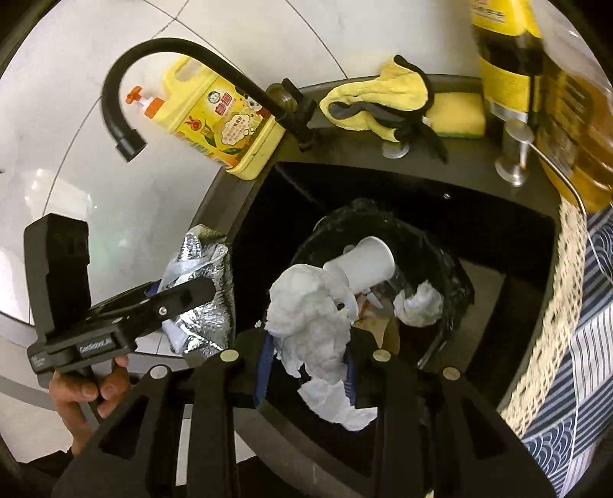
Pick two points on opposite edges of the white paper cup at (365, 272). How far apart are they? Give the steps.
Real span ≈ 6.0 cm
Edges: (351, 250), (374, 286)
Span in the image = √((374 − 351)² + (286 − 250)²) = 43 px
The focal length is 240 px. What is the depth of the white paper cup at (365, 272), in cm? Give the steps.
Distance = focal length × real span ÷ span in the image = 240 × 6.0 ÷ 43 = 33.5 cm
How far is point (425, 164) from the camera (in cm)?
21.8
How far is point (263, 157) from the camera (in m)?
0.369
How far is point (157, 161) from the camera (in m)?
0.313
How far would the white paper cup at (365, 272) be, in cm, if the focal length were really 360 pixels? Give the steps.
Distance = focal length × real span ÷ span in the image = 360 × 6.0 ÷ 43 = 50.2 cm
